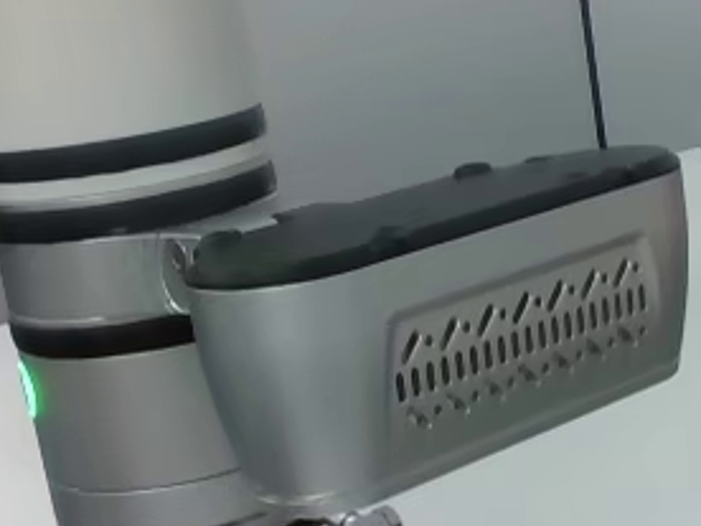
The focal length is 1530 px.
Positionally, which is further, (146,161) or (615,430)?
(615,430)

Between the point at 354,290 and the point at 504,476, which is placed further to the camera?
the point at 504,476

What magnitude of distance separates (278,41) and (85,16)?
0.631 meters

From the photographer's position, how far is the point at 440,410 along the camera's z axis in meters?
0.283

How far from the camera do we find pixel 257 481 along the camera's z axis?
28.8cm

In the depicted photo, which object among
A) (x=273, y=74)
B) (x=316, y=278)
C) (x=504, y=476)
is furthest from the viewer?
(x=273, y=74)

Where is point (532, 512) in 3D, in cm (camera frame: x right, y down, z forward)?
(6.8, 9.4, 57.3)

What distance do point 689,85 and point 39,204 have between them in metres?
0.708

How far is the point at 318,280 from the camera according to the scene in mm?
268

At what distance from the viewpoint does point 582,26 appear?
925 mm

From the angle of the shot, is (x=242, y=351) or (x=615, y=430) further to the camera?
(x=615, y=430)

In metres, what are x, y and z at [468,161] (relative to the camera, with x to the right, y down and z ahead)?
(0.073, -0.063, 0.955)

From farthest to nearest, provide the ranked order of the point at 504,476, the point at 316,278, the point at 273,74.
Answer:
the point at 273,74 → the point at 504,476 → the point at 316,278

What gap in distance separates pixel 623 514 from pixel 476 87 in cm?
42.5

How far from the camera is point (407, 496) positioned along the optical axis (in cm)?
59.8

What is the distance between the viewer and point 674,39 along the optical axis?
92.6 centimetres

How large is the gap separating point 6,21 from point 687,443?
37.6 cm

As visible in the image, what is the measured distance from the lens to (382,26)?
0.912 meters

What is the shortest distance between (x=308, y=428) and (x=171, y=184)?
53 mm

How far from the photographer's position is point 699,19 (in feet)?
3.005

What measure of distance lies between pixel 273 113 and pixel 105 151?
2.118ft

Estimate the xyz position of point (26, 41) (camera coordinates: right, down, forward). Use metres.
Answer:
(-0.059, -0.040, 0.287)

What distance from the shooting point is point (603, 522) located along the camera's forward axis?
558mm
